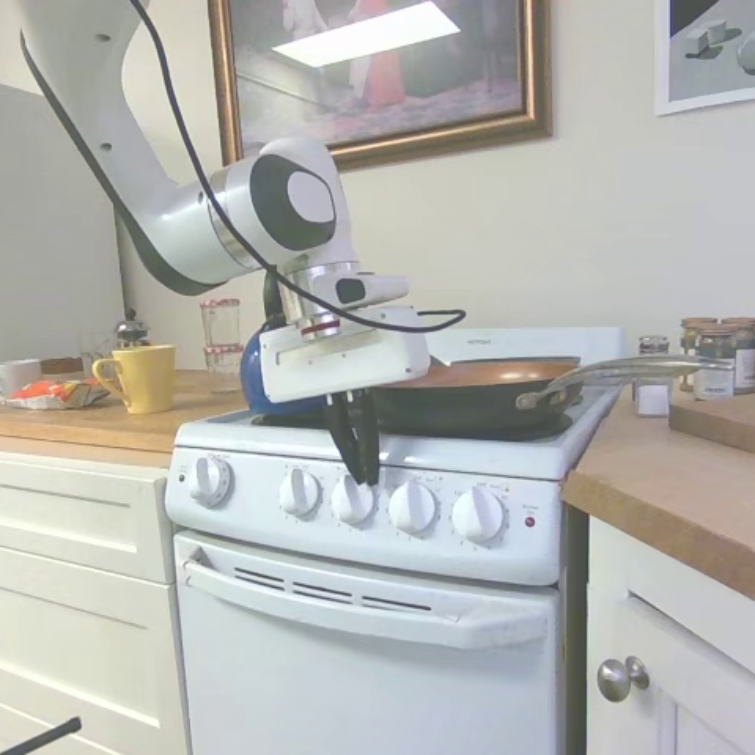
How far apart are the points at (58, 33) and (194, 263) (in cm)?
19.3
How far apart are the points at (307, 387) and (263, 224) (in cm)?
19.6
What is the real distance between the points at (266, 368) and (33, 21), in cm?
36.6
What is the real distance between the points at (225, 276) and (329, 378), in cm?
14.5
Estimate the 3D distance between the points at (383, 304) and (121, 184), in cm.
24.9
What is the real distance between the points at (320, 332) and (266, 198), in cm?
15.1
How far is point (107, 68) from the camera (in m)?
0.480
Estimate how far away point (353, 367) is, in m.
0.614
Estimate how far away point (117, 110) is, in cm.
51.9
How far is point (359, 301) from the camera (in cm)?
58.0
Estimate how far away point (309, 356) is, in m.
0.649
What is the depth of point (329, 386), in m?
0.636
